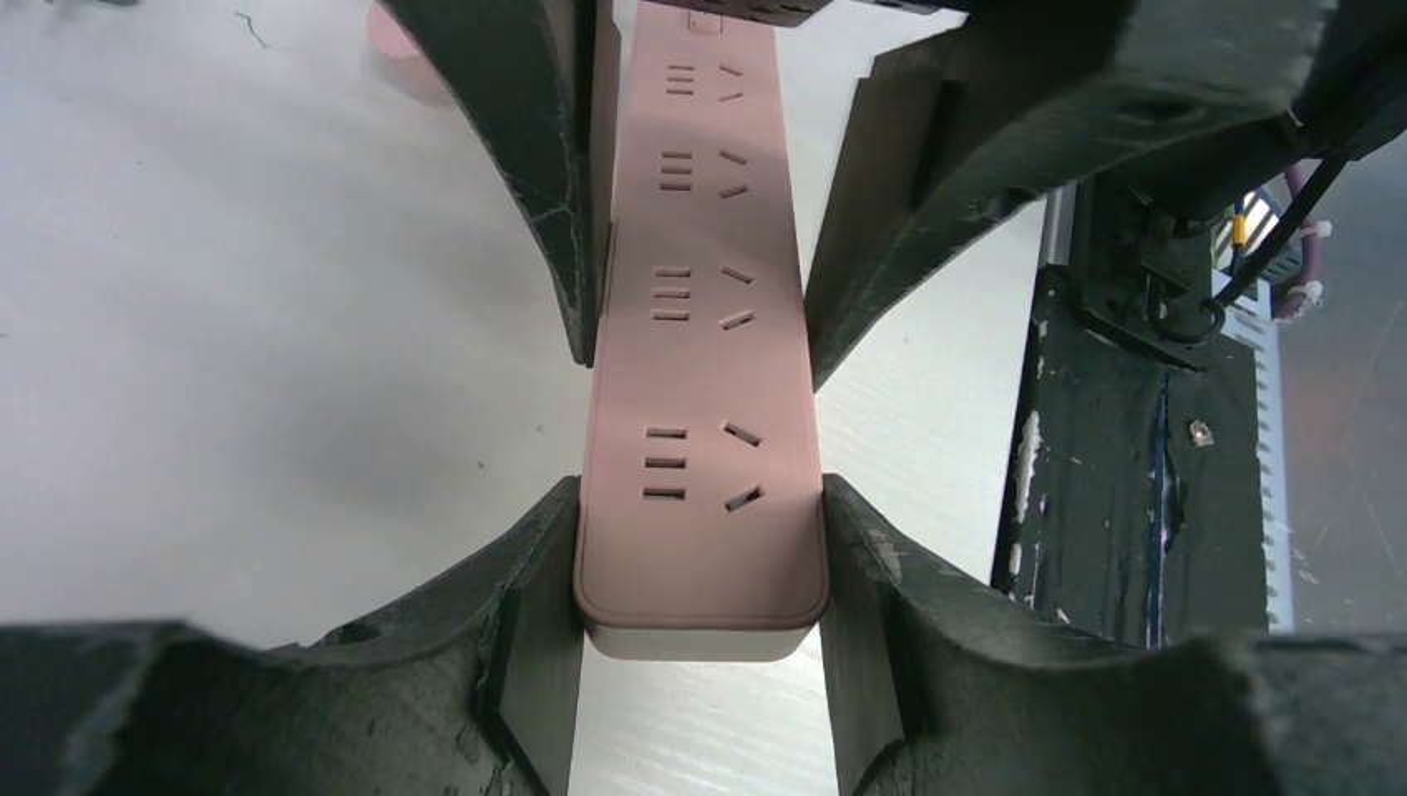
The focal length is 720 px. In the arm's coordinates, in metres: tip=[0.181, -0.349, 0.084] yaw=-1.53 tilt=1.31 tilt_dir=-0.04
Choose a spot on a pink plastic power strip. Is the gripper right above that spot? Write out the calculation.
Pink plastic power strip: pixel (701, 543)
Spot straight below the gripper: (706, 489)
Error right in the picture: about -0.007 m
Error up in the picture: about -0.017 m
Picture right, in the arm's axes = (cos(yaw), sin(yaw)) = (cos(-1.53), sin(-1.53)) = (0.041, -0.999)
Picture up, in the arm's axes = (-sin(yaw), cos(yaw)) = (0.999, 0.041)
Move = error right * picture right + error up * picture up = -0.007 * (0.041, -0.999) + (-0.017) * (0.999, 0.041) = (-0.017, 0.006) m
New position = tip + move = (0.181, -0.349) + (-0.017, 0.006) = (0.164, -0.343) m
Length of the move = sqrt((-0.017)^2 + 0.006^2) = 0.018 m
Lined up (within 0.02 m)? 0.018 < 0.02, so yes
